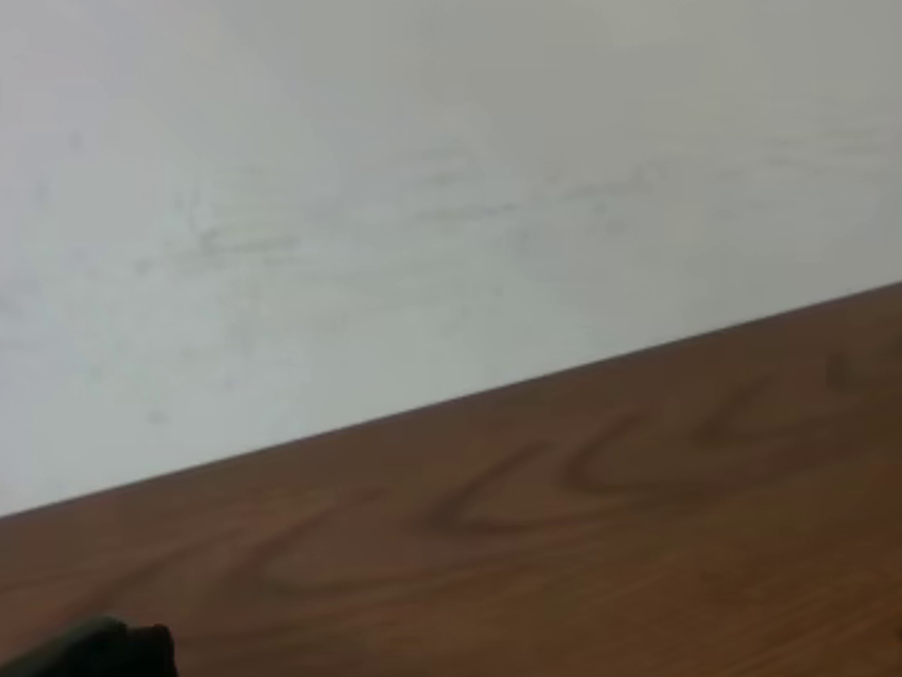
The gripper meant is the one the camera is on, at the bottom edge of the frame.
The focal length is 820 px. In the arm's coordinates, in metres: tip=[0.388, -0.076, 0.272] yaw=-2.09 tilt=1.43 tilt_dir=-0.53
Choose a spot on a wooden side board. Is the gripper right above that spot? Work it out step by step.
Wooden side board: pixel (597, 564)
Going straight down, the gripper lands: below the image
Gap right in the image: about 0.046 m
Gap up in the image: about 0.274 m
Image right, in the arm's axes = (cos(yaw), sin(yaw)) = (cos(-2.09), sin(-2.09)) = (-0.496, -0.868)
Image up, in the arm's axes = (-sin(yaw), cos(yaw)) = (0.868, -0.496)
Move = gap right * image right + gap up * image up = 0.046 * (-0.496, -0.868) + 0.274 * (0.868, -0.496) = (0.215, -0.176) m
Target = tip + move = (0.388, -0.076) + (0.215, -0.176) = (0.603, -0.252) m
Distance to move = sqrt(0.215^2 + (-0.176)^2) = 0.278 m
Lined up (within 0.02 m)? 0.278 >= 0.02, so no
